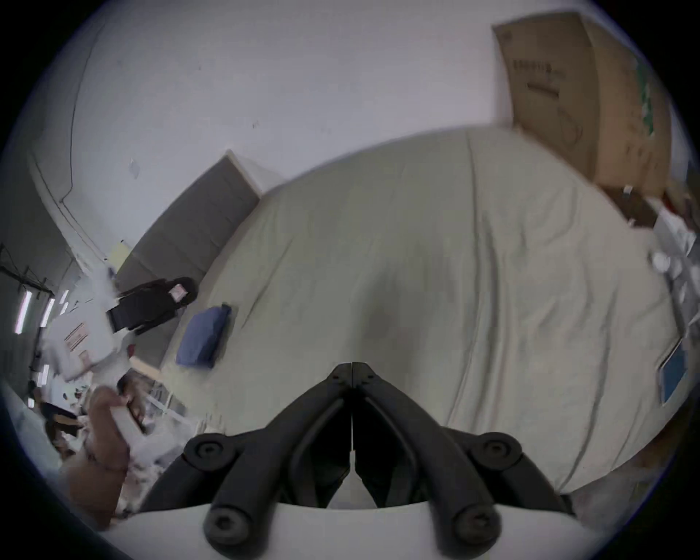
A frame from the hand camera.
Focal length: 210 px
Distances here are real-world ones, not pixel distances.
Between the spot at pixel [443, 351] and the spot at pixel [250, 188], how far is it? Close to 132.9 cm.
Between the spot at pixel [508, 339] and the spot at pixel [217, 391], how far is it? Close to 56.8 cm.
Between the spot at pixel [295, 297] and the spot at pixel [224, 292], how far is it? Close to 34.8 cm.
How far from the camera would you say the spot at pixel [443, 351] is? Roughly 25.4 cm.
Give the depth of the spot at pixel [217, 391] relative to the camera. I'd say 36.9 cm.
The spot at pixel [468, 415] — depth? The depth is 18.9 cm.
